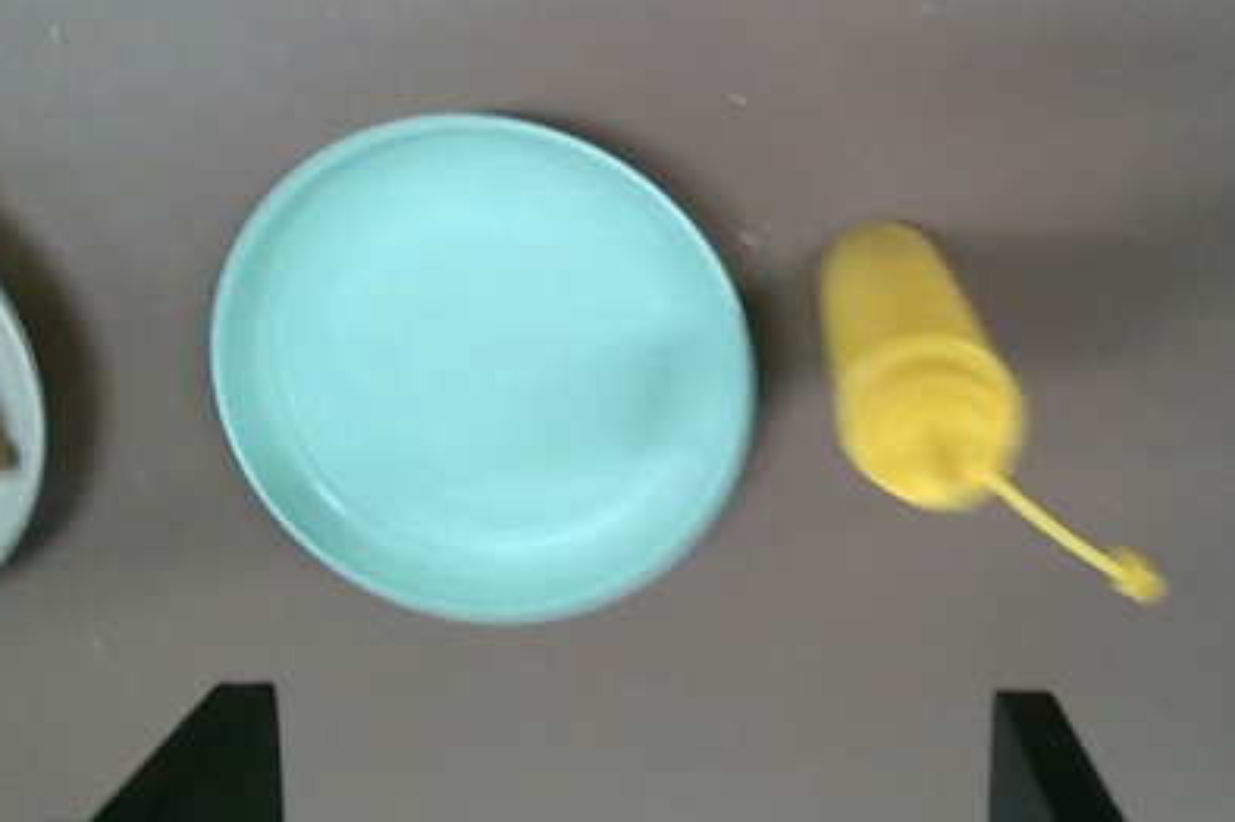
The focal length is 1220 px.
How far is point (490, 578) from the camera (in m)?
0.48
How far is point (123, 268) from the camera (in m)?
0.46
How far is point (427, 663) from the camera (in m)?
0.51
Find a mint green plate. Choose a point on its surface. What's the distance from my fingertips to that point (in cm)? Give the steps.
Where the fingertips would meet: at (649, 717), depth ≈ 16.4 cm
Mint green plate: at (487, 371), depth ≈ 46.8 cm
Ahead = object depth − fingertip depth = 46.8 − 16.4 = 30.4 cm
Right of the fingertips ≈ -8.2 cm
Down from the fingertips ≈ -2.3 cm
Straight-line distance = √(ahead² + right² + down²) = √(30.4² + (-8.2)² + (-2.3)²) = 31.6 cm
